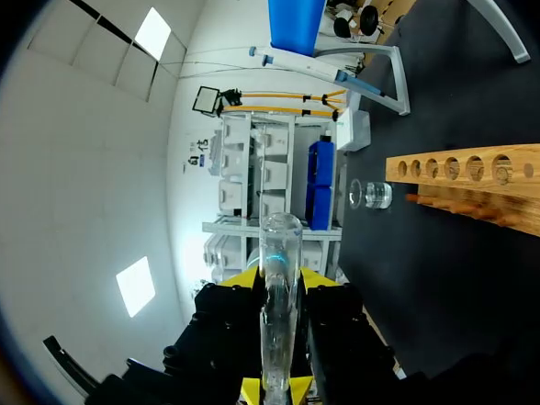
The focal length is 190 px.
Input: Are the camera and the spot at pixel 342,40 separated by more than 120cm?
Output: yes
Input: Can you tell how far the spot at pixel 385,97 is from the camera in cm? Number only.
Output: 27
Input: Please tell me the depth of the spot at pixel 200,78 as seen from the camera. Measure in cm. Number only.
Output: 223
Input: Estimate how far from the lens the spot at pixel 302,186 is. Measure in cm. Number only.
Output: 235
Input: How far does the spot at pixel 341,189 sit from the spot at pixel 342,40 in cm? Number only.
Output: 221
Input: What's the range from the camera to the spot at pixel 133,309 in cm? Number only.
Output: 159
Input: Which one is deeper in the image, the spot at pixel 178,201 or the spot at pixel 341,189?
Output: spot at pixel 178,201
